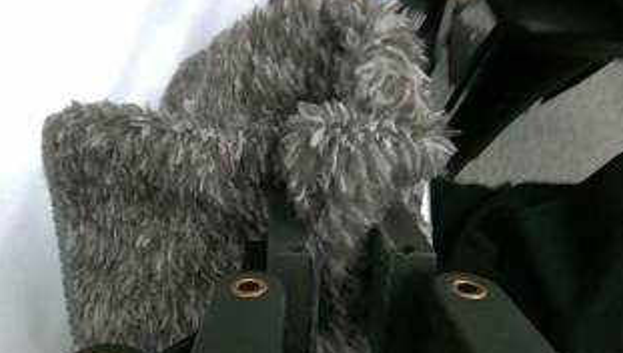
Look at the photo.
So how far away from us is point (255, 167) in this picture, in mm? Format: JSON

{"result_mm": 106}

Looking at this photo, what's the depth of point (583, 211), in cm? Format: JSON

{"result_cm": 35}

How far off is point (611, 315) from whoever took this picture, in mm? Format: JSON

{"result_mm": 286}

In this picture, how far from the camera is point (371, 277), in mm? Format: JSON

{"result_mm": 91}

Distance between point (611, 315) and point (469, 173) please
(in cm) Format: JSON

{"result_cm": 94}

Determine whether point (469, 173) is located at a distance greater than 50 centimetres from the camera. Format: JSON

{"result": true}

